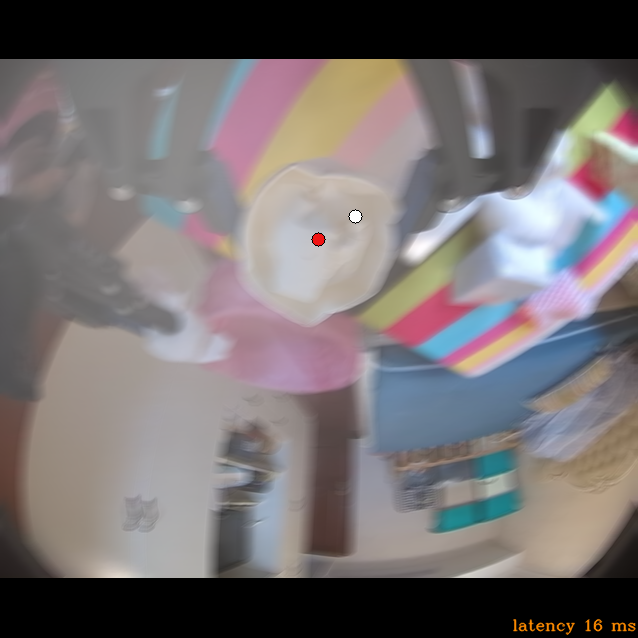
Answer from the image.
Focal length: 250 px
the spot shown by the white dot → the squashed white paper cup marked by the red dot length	2 cm
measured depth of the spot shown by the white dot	10 cm
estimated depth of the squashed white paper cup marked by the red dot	9 cm
